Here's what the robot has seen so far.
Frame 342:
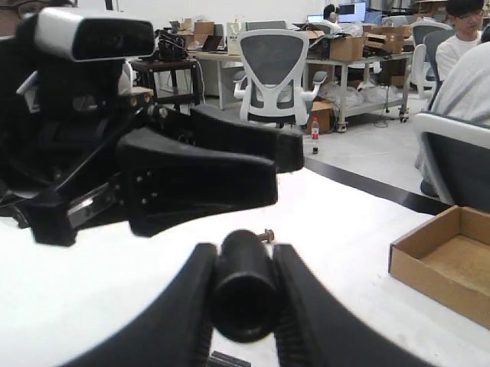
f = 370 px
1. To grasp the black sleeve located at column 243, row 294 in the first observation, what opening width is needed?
Approx. 1.6 cm
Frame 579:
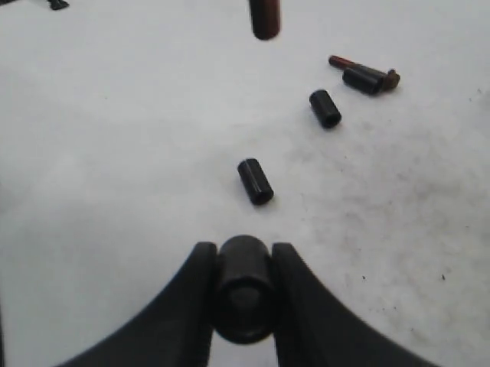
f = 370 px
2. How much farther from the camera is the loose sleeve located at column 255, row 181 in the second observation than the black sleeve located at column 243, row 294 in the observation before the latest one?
18.6 cm
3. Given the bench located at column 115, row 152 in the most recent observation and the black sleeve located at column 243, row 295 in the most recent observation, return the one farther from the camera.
The bench
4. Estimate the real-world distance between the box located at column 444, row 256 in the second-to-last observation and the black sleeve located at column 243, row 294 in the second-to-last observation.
Approx. 45.6 cm
